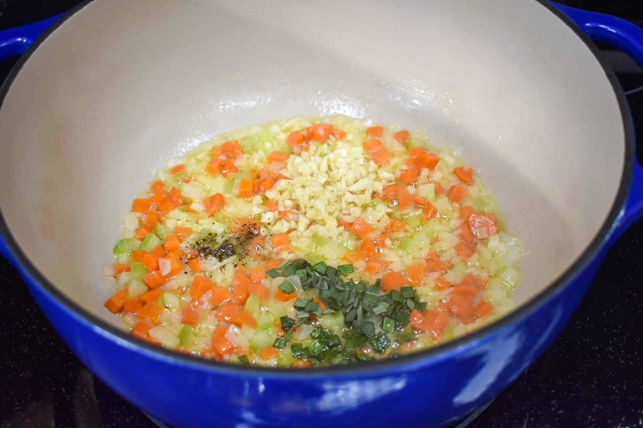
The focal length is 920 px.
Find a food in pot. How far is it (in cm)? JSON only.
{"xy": [313, 247], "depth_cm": 45.8}
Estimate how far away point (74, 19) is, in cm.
43.5
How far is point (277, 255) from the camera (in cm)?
45.5
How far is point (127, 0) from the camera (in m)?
0.46
